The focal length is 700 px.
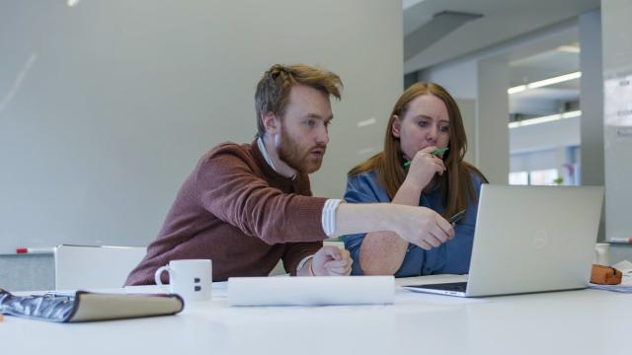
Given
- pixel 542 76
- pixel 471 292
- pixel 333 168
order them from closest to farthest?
1. pixel 471 292
2. pixel 333 168
3. pixel 542 76

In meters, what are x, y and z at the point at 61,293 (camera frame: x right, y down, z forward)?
(-0.55, 0.25, 1.50)

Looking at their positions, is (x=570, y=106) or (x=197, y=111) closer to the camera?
(x=197, y=111)

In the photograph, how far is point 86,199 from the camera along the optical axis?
3072 millimetres

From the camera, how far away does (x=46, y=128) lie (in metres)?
3.00

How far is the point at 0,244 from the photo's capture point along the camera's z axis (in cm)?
290

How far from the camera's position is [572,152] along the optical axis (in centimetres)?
1536

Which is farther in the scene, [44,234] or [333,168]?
[333,168]

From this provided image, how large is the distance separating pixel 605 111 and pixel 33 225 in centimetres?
302

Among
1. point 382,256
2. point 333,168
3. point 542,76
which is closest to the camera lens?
point 382,256

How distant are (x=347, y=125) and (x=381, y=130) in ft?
0.73

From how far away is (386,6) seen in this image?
12.8 feet

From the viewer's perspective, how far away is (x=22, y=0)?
2994mm

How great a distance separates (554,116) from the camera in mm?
14438

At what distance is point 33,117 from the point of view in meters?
2.98

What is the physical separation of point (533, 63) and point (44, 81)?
25.6ft

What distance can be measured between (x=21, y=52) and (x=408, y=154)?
1.73 meters

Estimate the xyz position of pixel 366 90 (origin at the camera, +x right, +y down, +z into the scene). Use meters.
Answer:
(0.28, -0.47, 3.77)

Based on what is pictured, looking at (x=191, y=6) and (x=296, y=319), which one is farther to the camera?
(x=191, y=6)

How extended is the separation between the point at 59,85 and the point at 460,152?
1.77 m

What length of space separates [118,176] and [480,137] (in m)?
4.80

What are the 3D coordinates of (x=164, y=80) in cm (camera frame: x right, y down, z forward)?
(-71, -46, 326)

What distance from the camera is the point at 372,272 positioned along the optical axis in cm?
206
